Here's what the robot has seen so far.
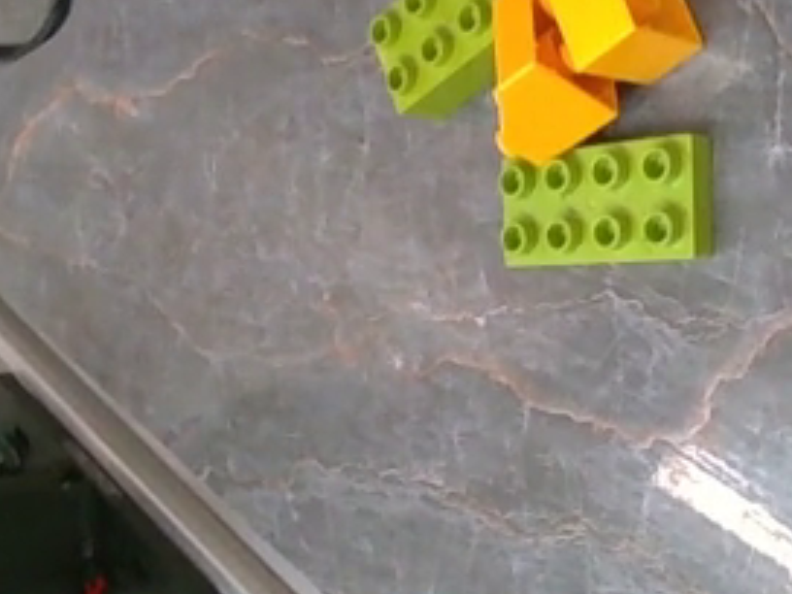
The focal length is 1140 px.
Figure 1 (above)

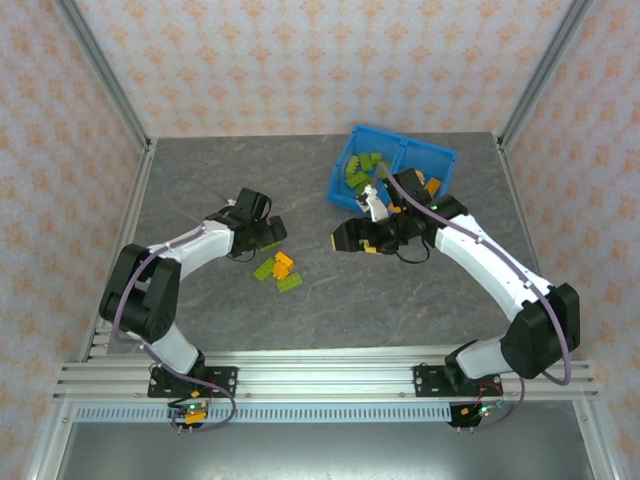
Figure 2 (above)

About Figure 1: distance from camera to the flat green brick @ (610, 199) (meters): 0.303
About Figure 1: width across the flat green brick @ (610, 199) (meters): 0.031
